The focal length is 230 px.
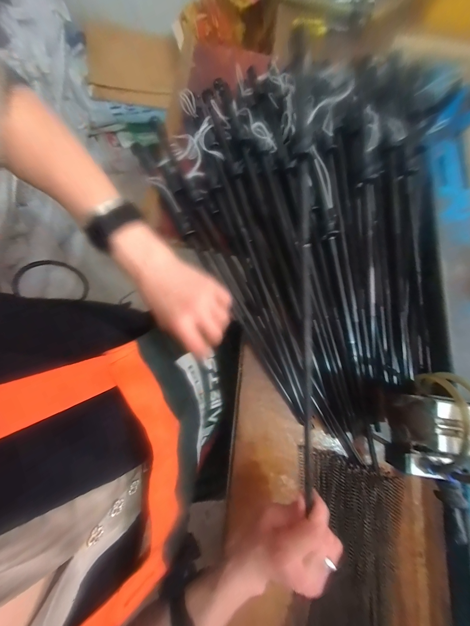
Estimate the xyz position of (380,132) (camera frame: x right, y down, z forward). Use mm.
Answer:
(244, -303, 386)

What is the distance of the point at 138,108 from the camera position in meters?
1.076

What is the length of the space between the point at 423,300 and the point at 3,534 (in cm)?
51.2

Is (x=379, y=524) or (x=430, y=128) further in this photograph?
(x=430, y=128)

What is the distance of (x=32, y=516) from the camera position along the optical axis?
0.121 meters

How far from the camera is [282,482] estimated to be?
36.0 centimetres

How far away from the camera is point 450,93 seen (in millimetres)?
394

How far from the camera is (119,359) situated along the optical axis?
0.618 ft

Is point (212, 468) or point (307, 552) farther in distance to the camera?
point (212, 468)

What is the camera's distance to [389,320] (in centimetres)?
37.9

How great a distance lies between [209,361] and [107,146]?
140.4 centimetres

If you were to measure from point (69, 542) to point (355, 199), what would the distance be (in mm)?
509

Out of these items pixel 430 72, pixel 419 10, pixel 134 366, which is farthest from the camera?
pixel 419 10

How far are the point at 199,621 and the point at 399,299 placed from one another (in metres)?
0.497

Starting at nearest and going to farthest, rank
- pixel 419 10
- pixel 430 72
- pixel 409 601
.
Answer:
pixel 409 601, pixel 430 72, pixel 419 10

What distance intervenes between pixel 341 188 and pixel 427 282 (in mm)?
210

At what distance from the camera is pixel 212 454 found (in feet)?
1.420

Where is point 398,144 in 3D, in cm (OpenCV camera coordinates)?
(27.7, -28.6, 39.0)

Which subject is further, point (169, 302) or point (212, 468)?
point (212, 468)

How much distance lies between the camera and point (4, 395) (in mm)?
114

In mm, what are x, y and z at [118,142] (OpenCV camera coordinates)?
(-603, -884, 1191)

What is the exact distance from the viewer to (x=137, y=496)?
0.189 meters

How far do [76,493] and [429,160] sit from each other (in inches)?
24.84
